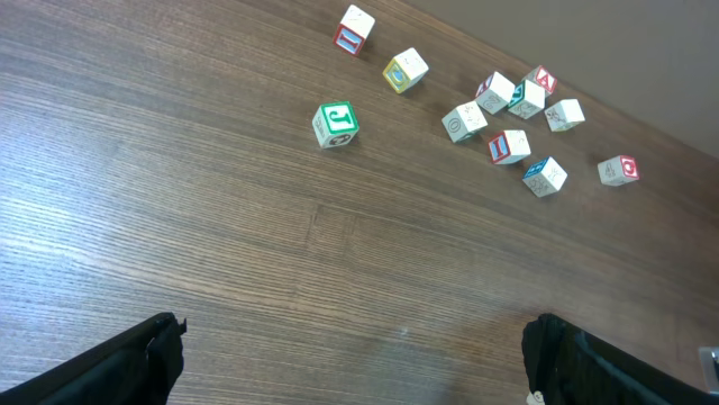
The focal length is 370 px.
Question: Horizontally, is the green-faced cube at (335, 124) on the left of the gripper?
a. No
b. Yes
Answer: b

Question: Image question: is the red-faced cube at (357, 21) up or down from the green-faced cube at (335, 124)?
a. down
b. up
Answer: b

